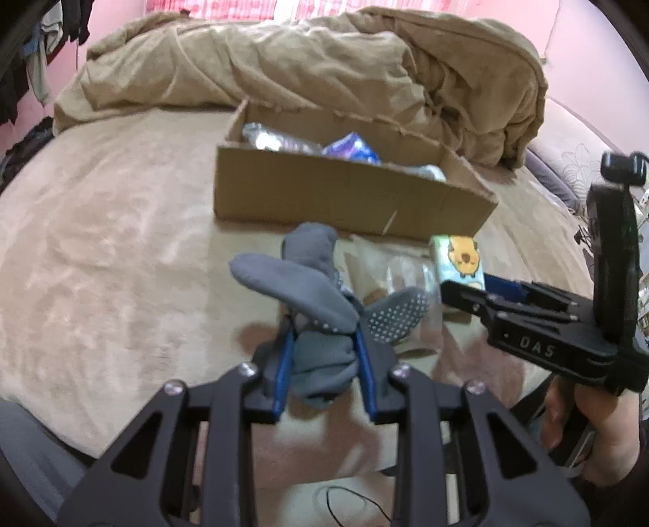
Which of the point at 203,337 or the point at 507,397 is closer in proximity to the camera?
the point at 203,337

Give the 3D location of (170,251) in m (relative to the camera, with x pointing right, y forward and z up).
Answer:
(-0.112, 0.159, 0.008)

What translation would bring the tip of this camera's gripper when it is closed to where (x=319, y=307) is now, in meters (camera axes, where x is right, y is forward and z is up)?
(-0.001, -0.035, 0.018)

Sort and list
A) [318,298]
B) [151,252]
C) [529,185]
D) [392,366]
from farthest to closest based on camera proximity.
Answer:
[529,185], [151,252], [318,298], [392,366]

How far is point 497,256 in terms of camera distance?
0.857ft

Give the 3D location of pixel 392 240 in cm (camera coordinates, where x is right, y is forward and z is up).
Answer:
(6.3, 21.9, 2.0)

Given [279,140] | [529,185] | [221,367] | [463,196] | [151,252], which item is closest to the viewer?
[221,367]

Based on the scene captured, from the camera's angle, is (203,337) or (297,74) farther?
(297,74)

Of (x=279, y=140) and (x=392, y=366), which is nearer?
(x=392, y=366)

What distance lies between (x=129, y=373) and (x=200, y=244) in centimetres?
10.6

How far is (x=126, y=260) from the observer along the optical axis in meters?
0.145

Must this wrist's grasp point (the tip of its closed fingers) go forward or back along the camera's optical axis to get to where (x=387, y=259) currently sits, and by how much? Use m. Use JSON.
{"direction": "forward", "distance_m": 0.036}

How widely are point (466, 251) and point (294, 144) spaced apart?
0.611ft

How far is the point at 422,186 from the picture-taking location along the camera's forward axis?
173 millimetres

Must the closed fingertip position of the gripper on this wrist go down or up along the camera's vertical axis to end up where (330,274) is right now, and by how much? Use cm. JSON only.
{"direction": "up", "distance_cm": 2.9}

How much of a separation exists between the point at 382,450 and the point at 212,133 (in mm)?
397

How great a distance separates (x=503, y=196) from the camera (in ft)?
1.402

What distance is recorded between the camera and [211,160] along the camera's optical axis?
24.7cm

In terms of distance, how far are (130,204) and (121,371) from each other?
0.495ft

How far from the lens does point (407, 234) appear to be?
8.61 inches

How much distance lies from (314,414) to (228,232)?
142mm

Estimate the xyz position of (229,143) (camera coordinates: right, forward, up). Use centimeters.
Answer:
(-5.8, 13.5, 7.5)

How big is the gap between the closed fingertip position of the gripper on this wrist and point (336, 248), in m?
0.081

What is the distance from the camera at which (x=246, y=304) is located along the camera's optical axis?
153mm

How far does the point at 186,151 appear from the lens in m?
0.253

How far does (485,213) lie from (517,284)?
3.07 inches

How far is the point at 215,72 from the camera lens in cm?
30.2
